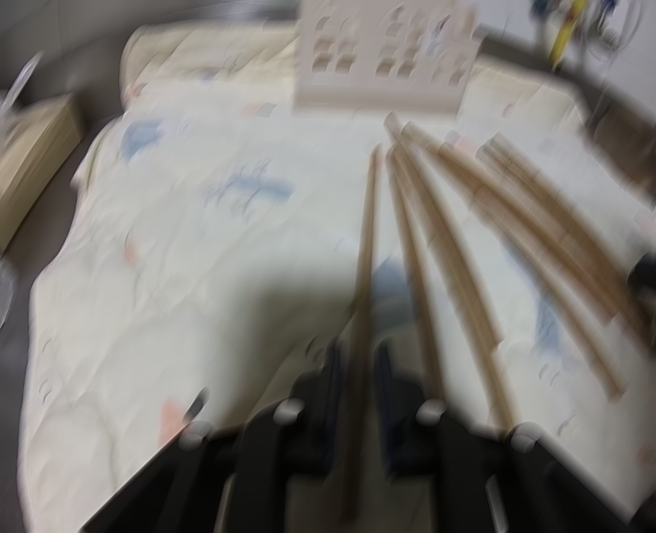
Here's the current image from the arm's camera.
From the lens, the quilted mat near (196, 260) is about 15.8 cm away.
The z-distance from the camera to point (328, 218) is 18.4 cm.
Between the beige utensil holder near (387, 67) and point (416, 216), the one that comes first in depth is point (416, 216).
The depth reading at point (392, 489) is 9.3 cm.
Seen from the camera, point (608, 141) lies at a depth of 29.9 cm.
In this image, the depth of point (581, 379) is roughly 11.6 cm.
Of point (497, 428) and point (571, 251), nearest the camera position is point (497, 428).
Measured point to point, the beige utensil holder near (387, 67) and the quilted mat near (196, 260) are 24.8 cm apart.
